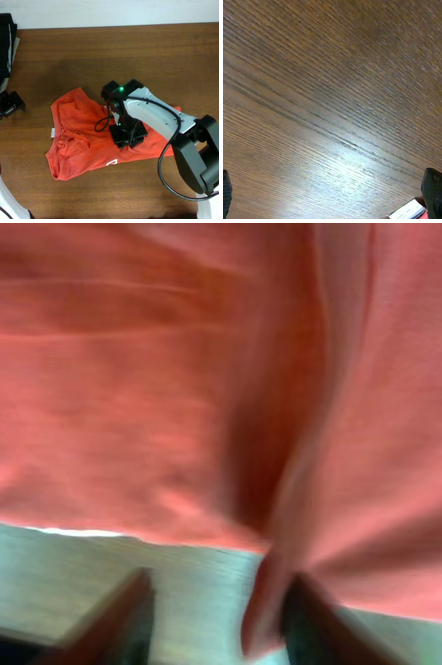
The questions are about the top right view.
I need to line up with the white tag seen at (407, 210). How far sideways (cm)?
Estimate: 8.1 cm right.
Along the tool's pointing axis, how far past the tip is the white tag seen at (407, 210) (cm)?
Looks like 6.2 cm.
